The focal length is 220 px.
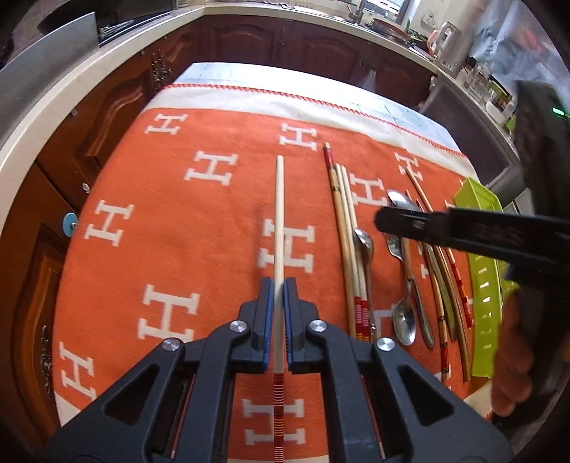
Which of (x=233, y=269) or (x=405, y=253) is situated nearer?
(x=233, y=269)

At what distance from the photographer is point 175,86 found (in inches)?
11.26

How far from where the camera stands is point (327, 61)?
732 mm

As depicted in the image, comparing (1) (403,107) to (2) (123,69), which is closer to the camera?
(2) (123,69)

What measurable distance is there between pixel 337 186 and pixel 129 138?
0.263m

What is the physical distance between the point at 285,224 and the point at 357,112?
0.264m

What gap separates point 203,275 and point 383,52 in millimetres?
1065

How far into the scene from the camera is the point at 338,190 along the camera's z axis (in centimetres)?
22.3

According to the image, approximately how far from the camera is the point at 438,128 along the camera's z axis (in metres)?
0.424

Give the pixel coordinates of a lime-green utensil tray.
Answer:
[485, 285]

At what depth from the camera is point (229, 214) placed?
192mm

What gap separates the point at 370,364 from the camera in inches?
2.44

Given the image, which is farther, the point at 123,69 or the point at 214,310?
the point at 123,69

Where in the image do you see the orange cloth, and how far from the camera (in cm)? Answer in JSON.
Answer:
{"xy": [214, 221], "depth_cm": 18.7}

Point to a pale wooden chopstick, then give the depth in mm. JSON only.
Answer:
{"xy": [279, 214], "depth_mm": 148}

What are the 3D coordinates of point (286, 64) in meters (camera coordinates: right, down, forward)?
(0.031, -0.672, 0.745)

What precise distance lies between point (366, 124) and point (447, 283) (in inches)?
10.44

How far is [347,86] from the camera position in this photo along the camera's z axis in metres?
0.394

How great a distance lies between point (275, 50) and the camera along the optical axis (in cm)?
68.4

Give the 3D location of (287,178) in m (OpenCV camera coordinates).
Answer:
(0.009, -0.047, 0.224)
